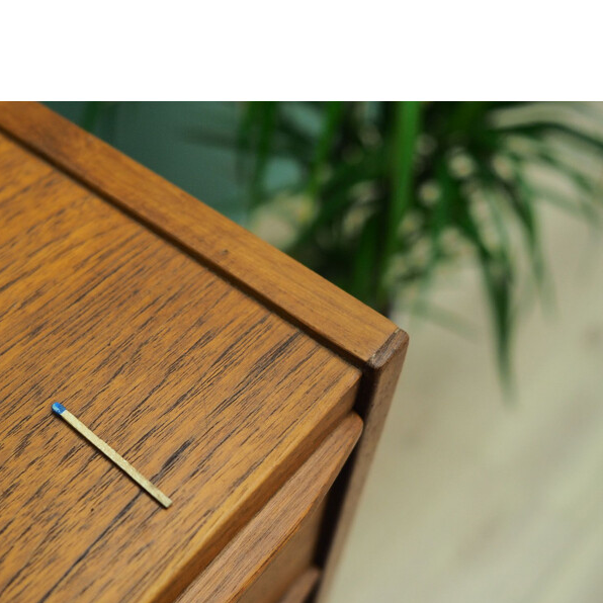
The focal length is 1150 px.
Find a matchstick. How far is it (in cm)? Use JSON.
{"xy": [111, 454], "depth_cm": 30.6}
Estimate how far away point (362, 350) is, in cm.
32.3
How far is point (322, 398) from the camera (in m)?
0.318
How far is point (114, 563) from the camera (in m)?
0.294
